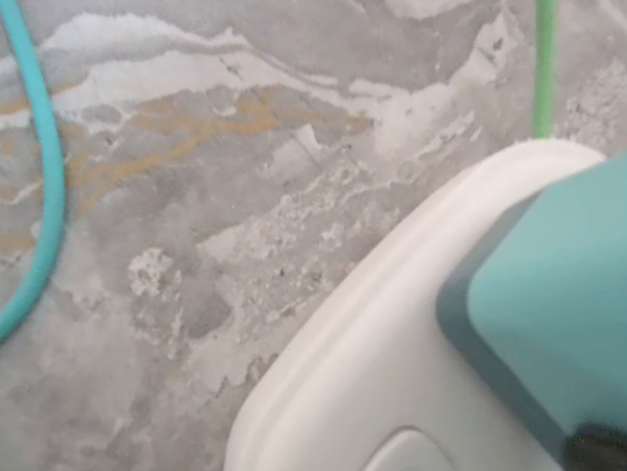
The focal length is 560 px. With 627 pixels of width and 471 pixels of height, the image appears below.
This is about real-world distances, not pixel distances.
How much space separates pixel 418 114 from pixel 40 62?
3.05 inches

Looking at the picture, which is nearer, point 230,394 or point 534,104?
point 230,394

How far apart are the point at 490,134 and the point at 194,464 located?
94 mm

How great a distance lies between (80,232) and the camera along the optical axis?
0.113 metres

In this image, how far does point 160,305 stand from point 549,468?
0.078m

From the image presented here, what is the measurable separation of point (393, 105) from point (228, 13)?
0.039 meters

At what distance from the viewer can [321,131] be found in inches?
4.94

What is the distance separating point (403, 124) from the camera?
12.9 centimetres

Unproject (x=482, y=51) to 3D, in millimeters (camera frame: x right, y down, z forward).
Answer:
(40, -39, 136)

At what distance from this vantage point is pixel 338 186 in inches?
4.89

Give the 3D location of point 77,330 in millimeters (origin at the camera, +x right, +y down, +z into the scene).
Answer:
(-45, 18, 110)

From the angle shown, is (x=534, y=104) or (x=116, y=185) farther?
(x=534, y=104)

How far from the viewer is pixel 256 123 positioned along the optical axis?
0.403 feet

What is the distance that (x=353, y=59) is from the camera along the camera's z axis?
0.130m

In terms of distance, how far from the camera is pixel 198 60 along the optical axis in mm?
123

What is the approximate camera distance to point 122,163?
116mm

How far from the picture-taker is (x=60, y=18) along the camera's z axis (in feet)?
0.390

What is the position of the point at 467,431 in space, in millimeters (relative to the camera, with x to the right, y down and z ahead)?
(25, 30, 89)

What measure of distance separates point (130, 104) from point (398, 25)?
61 mm

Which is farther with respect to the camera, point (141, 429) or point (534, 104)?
point (534, 104)

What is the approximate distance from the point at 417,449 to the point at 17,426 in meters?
0.074
